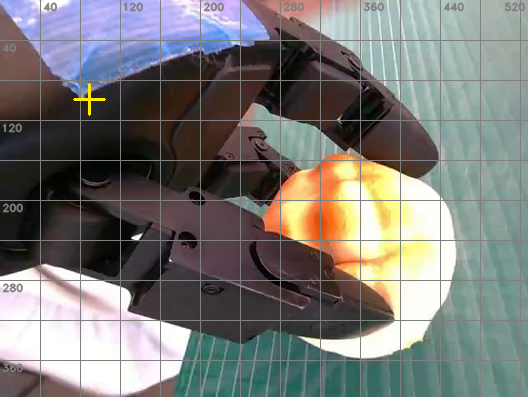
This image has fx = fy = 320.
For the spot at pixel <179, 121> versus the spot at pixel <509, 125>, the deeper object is the spot at pixel <509, 125>.
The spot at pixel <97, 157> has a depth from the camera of 0.059 m.
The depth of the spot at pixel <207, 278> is 0.064 m.
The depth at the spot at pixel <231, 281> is 0.065 m.
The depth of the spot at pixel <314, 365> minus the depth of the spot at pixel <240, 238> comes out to 0.098 m.
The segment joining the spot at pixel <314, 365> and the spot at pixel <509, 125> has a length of 0.200 m.
